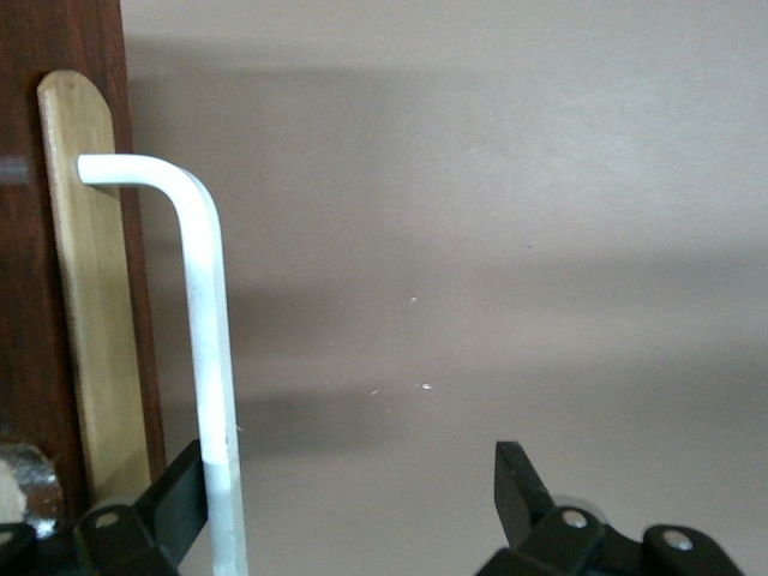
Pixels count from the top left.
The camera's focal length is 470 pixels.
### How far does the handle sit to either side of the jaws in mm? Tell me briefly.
69 mm left, approximately.

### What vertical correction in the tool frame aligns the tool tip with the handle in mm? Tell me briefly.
Just 100 mm up.

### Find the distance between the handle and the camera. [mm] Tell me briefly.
128 mm.

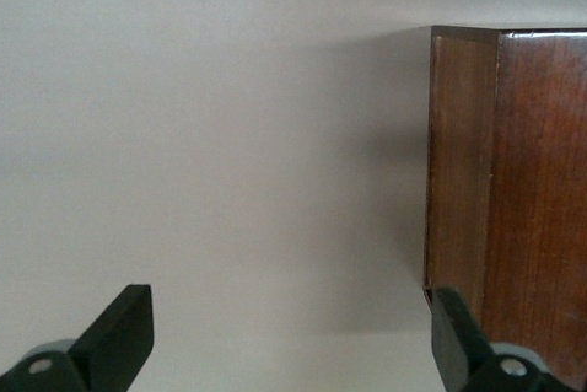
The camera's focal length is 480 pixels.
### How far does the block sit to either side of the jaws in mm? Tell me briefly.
207 mm right, approximately.

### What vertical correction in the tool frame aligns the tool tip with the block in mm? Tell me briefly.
Just 9 mm up.

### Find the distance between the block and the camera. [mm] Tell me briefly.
375 mm.

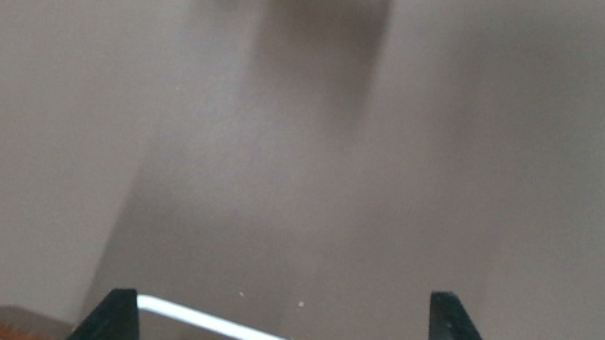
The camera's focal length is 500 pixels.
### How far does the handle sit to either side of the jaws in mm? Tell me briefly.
141 mm left, approximately.

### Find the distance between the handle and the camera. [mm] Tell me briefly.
451 mm.

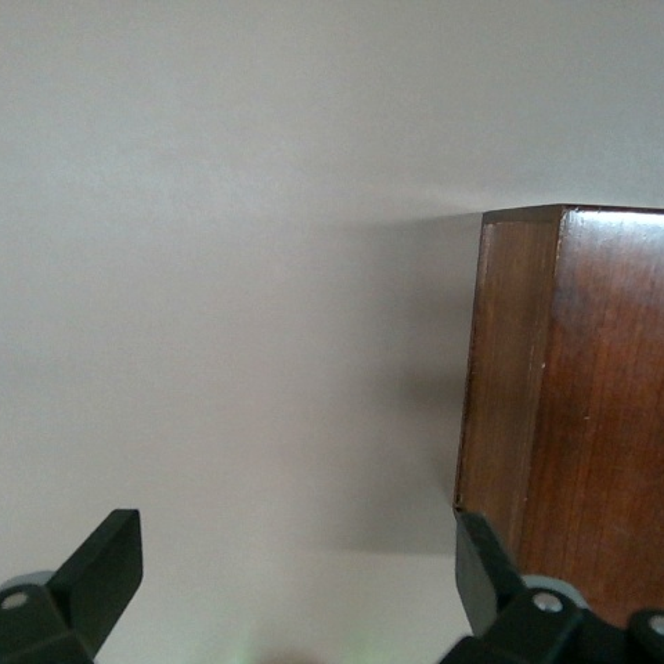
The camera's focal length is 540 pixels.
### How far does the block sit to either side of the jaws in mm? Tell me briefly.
220 mm right, approximately.

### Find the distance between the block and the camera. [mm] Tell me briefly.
395 mm.

